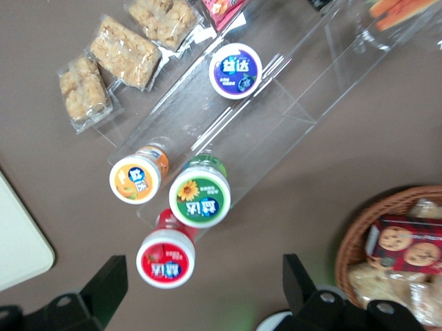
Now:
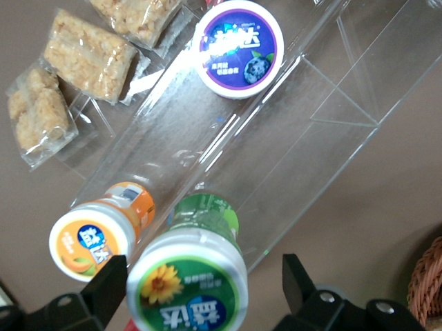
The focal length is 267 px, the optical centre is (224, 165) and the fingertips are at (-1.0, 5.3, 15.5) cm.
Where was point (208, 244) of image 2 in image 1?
[213, 173]
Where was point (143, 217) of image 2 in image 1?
[163, 170]
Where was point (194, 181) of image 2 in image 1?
[202, 145]
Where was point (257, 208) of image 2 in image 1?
[239, 168]
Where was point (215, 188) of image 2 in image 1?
[214, 152]
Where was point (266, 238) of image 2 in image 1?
[243, 186]
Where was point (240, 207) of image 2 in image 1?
[228, 166]
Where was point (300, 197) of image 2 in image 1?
[265, 162]
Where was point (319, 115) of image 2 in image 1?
[280, 113]
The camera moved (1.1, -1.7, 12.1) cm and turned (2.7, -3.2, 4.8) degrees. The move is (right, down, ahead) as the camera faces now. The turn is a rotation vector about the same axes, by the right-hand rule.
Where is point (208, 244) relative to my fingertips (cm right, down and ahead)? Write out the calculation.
Same point in image 1: (213, 173)
Lens distortion: small
With the camera's turn undone = (213, 173) rotated by (-2.7, 3.2, -4.8) degrees = (229, 186)
Shift in y = 186 - 244 = -58 px
Pixels from centre = 186 - 165 = 21 px
Depth = (focal length * move down - pixels from centre * move ahead) / shift = (267 * (-1.7) - 21 * 12.1) / (-58) = (-453.9 - 254.1) / (-58) = -708 / (-58) = 12.2 cm
Right of the camera = (x - centre x) * depth / focal length = (208 - 224) * 12.2 / 267 = -0.7 cm
Down from the camera = (y - centre y) * depth / focal length = (244 - 165) * 12.2 / 267 = 3.6 cm
Offset = (right, down, depth) - fingertips = (-0.7, 3.6, 12.2) - (-1.0, 5.3, 15.5) = (0.3, -1.7, -3.3) cm
Would the fingertips close on that exact spot? no
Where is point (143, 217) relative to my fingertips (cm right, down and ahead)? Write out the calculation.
Same point in image 1: (163, 170)
Lens distortion: small
With the camera's turn undone = (163, 170) rotated by (-2.7, 3.2, -4.8) degrees = (180, 187)
Shift in x = 180 - 143 = 37 px
Pixels from centre = 180 - 224 = -44 px
Depth = (focal length * move right - pixels from centre * move ahead) / shift = (267 * 1.1 - (-44) * 12.1) / 37 = (293.7 - (-532.4)) / 37 = 826.1 / 37 = 22.3 cm
Right of the camera = (x - centre x) * depth / focal length = (143 - 224) * 22.3 / 267 = -6.8 cm
Down from the camera = (y - centre y) * depth / focal length = (217 - 165) * 22.3 / 267 = 4.3 cm
Offset = (right, down, depth) - fingertips = (-6.8, 4.3, 22.3) - (-1.0, 5.3, 15.5) = (-5.8, -1.0, 6.8) cm
Would the fingertips close on that exact spot? no
